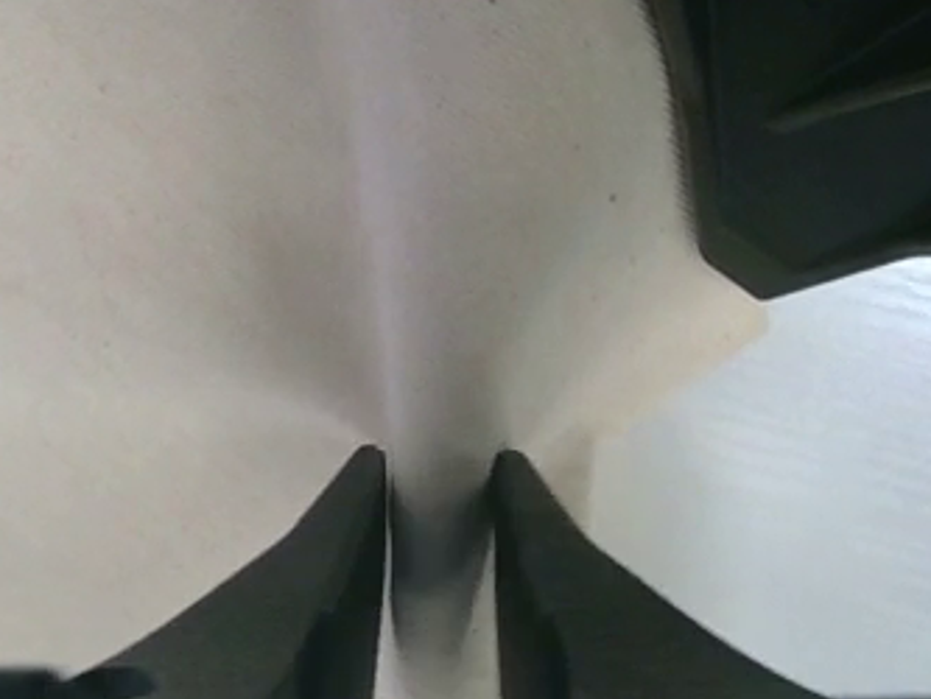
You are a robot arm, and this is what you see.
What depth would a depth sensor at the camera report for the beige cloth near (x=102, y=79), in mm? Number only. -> 188
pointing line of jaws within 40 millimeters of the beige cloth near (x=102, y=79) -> No
